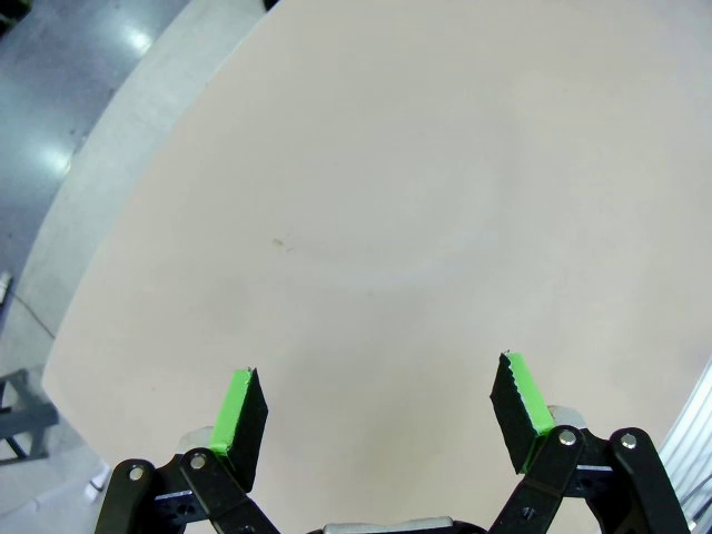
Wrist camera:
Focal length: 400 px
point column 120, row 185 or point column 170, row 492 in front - point column 170, row 492
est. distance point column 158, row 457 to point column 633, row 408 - 48.1cm
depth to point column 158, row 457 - 35.7cm
